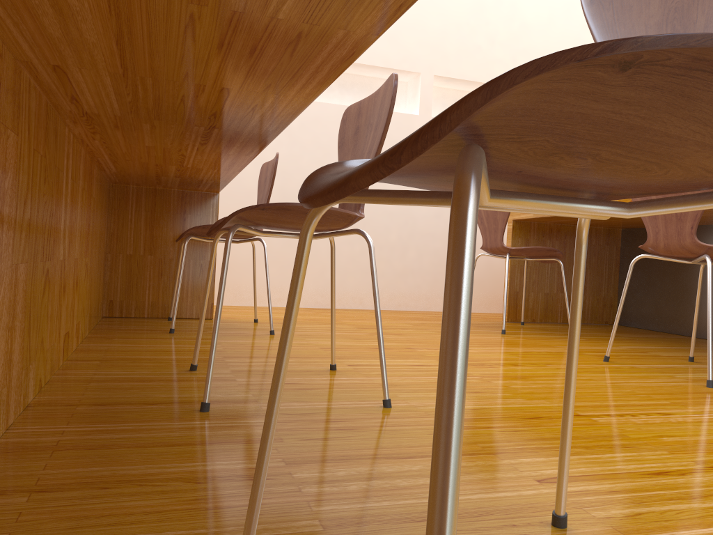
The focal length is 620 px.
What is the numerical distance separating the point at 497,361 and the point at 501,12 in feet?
9.34

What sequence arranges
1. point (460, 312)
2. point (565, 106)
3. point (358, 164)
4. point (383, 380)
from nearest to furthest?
point (460, 312)
point (565, 106)
point (358, 164)
point (383, 380)

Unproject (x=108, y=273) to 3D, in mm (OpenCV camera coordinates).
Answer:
(-1033, 25, 2577)

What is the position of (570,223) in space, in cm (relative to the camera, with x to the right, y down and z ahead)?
(119, -24, 342)

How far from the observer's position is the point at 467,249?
26 centimetres

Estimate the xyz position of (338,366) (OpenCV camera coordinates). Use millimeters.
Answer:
(-50, 271, 1686)

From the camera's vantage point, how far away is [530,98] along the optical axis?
28 cm

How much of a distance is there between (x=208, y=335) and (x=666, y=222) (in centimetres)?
154

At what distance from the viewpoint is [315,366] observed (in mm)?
1677

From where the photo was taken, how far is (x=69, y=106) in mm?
1182

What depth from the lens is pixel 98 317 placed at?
7.83 feet

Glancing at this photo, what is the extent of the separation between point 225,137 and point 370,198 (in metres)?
1.00

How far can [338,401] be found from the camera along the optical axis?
1.27m

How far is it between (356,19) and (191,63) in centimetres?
30

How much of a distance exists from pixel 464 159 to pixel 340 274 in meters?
3.41

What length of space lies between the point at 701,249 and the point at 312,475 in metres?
1.46

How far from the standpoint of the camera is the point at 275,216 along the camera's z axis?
47.8 inches

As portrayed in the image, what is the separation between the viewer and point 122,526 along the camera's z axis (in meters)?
0.65

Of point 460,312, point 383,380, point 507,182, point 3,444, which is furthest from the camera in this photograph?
point 383,380

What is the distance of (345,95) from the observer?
3887 millimetres

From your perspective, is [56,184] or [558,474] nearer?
[558,474]

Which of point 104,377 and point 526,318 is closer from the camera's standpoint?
point 104,377

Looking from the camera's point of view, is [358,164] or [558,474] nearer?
[358,164]
